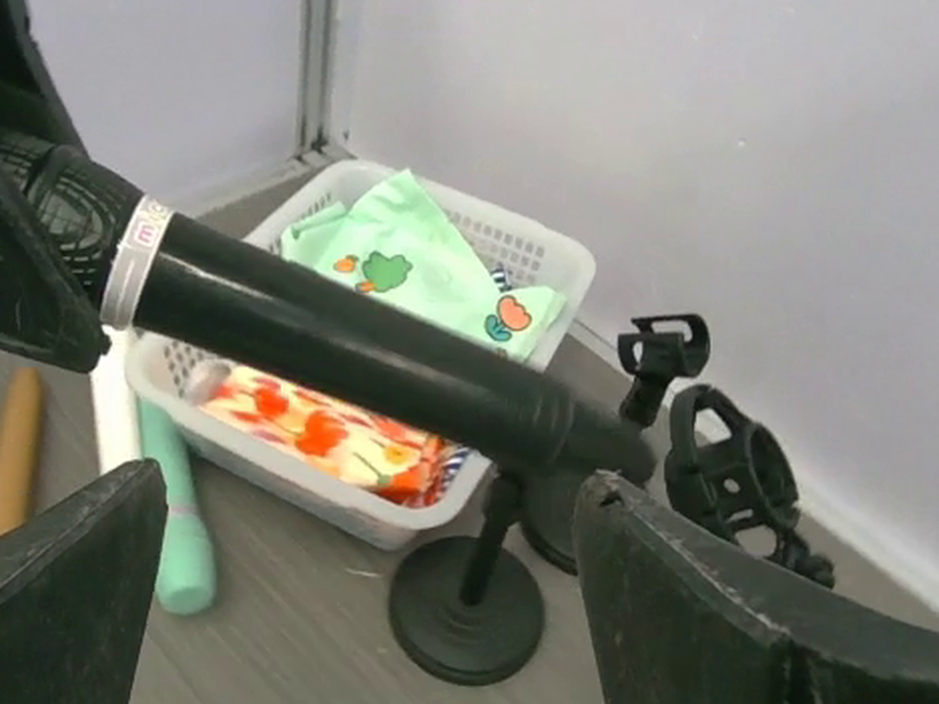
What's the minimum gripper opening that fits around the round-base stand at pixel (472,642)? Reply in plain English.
For the round-base stand at pixel (472,642), the width is 10.8 cm.
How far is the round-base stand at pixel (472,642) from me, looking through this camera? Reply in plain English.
Looking through the camera, the round-base stand at pixel (472,642) is about 59.4 cm away.
